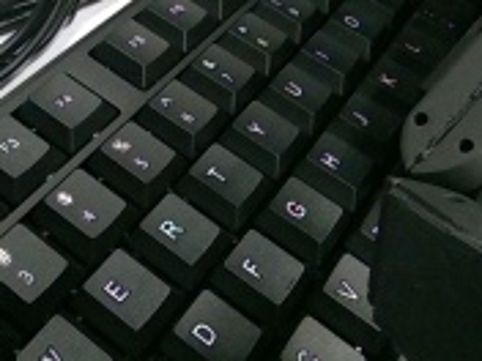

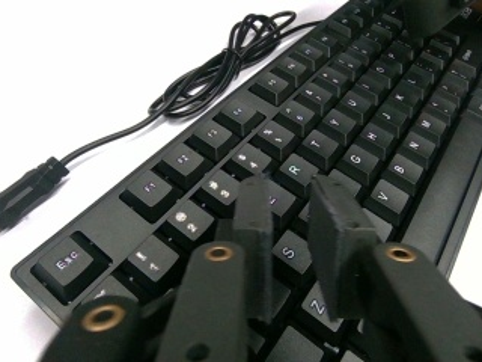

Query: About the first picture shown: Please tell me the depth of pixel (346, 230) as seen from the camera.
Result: 14.8 centimeters
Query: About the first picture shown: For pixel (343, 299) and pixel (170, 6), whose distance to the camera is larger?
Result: pixel (170, 6)
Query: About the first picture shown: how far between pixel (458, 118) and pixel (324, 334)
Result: 5.8 centimeters
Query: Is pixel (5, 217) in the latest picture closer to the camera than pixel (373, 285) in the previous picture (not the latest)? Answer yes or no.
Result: no
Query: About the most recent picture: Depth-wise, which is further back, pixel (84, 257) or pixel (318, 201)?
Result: pixel (84, 257)
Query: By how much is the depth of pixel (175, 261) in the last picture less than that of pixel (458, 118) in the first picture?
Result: 2.9 centimeters
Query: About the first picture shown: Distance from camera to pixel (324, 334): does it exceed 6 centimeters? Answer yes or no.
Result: yes
